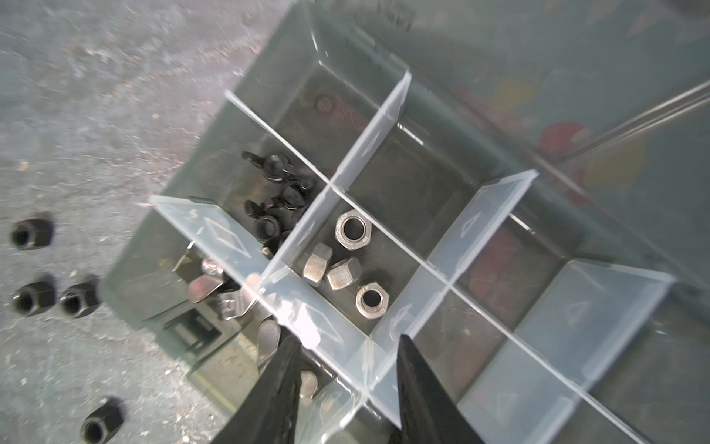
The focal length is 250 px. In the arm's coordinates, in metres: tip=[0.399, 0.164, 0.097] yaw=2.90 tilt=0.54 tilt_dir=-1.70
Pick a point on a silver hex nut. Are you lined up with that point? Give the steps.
Silver hex nut: pixel (344, 275)
Spot straight below the gripper: (358, 304)
Offset right in the picture ≈ -0.009 m
Offset up in the picture ≈ 0.020 m
Picture right, in the arm's axes = (cos(yaw), sin(yaw)) = (cos(2.90), sin(2.90)) = (-0.971, 0.239)
Picture up, in the arm's axes = (-sin(yaw), cos(yaw)) = (-0.239, -0.971)
Move = offset right * picture right + offset up * picture up = -0.009 * (-0.971, 0.239) + 0.020 * (-0.239, -0.971) = (0.004, -0.022) m
Goal = tip + move = (0.399, 0.164) + (0.004, -0.022) = (0.403, 0.142) m
Length of the move = sqrt(0.004^2 + (-0.022)^2) = 0.022 m
Lined up (within 0.02 m)? 0.022 >= 0.02, so no
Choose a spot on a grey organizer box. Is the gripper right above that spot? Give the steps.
Grey organizer box: pixel (519, 403)
Spot straight below the gripper: (358, 304)
Offset right in the picture ≈ 0.087 m
Offset up in the picture ≈ -0.039 m
Picture right, in the arm's axes = (cos(yaw), sin(yaw)) = (cos(2.90), sin(2.90)) = (-0.971, 0.239)
Picture up, in the arm's axes = (-sin(yaw), cos(yaw)) = (-0.239, -0.971)
Move = offset right * picture right + offset up * picture up = 0.087 * (-0.971, 0.239) + (-0.039) * (-0.239, -0.971) = (-0.075, 0.059) m
Goal = tip + move = (0.399, 0.164) + (-0.075, 0.059) = (0.324, 0.223) m
Length of the move = sqrt((-0.075)^2 + 0.059^2) = 0.095 m
Lined up (within 0.02 m)? 0.095 >= 0.02, so no
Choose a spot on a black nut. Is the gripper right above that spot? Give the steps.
Black nut: pixel (80, 302)
Spot straight below the gripper: (358, 304)
Offset right in the picture ≈ -0.216 m
Offset up in the picture ≈ -0.007 m
Picture right, in the arm's axes = (cos(yaw), sin(yaw)) = (cos(2.90), sin(2.90)) = (-0.971, 0.239)
Picture up, in the arm's axes = (-sin(yaw), cos(yaw)) = (-0.239, -0.971)
Move = offset right * picture right + offset up * picture up = -0.216 * (-0.971, 0.239) + (-0.007) * (-0.239, -0.971) = (0.211, -0.045) m
Goal = tip + move = (0.399, 0.164) + (0.211, -0.045) = (0.610, 0.119) m
Length of the move = sqrt(0.211^2 + (-0.045)^2) = 0.216 m
Lined up (within 0.02 m)? 0.216 >= 0.02, so no
